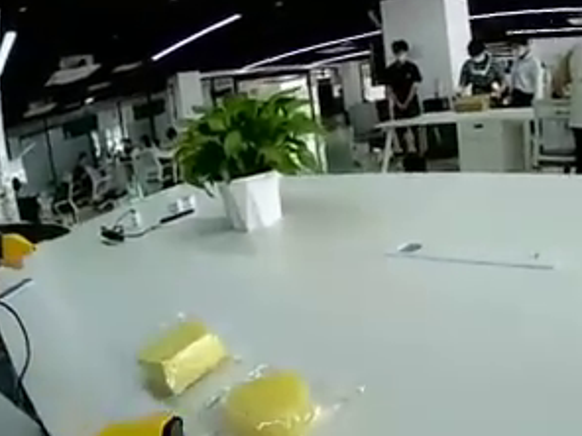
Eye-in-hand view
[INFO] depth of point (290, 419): 30.7 cm
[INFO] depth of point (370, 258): 68.2 cm
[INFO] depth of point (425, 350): 40.2 cm
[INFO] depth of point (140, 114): 636.8 cm
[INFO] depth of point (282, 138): 94.7 cm
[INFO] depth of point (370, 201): 103.6 cm
